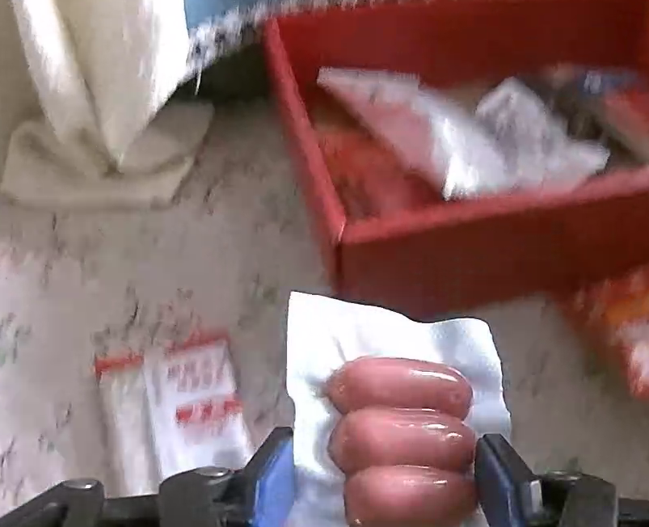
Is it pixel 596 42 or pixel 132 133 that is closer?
pixel 132 133

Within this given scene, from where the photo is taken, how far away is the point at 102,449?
0.236 m

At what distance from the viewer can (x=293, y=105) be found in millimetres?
268

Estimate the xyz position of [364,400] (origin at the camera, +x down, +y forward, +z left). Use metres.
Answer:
(0.035, 0.152, -0.010)

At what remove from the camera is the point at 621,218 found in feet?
0.788

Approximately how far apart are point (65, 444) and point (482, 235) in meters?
0.197

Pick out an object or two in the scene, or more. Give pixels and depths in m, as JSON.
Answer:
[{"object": "white-and-red packet", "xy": [190, 398], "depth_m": 0.241}, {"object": "red box", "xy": [545, 237], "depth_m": 0.239}, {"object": "flowered bed cover", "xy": [4, 309], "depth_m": 0.282}]

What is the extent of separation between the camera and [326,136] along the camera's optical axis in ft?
1.091

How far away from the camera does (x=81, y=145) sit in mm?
307

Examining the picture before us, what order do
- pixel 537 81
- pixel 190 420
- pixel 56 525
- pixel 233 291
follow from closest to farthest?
pixel 56 525 < pixel 190 420 < pixel 233 291 < pixel 537 81

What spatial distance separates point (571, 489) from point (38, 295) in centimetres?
27.6

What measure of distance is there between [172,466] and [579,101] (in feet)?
0.995

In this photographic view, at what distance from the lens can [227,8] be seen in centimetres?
31.3

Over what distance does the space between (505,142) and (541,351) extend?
0.393 feet

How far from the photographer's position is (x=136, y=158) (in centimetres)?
32.5

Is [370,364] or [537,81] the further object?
[537,81]

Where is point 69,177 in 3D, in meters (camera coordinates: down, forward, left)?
(-0.053, 0.335, 0.153)

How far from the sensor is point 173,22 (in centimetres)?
27.0
